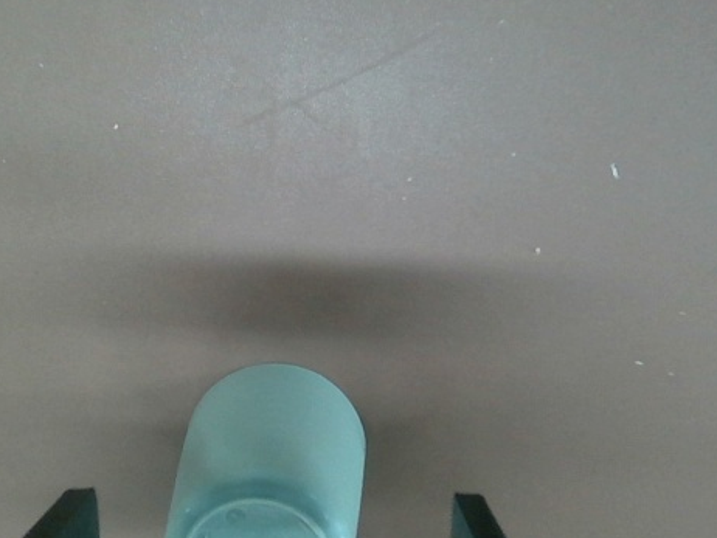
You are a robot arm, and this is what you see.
Which is the far one, the spot at (241,422) or the spot at (658,127)? The spot at (658,127).
Which is the far one, the spot at (79,486) or the spot at (199,450)? The spot at (79,486).
What's the length of the vector from the spot at (79,486) to the spot at (297,352) in centimetres? 11 cm.
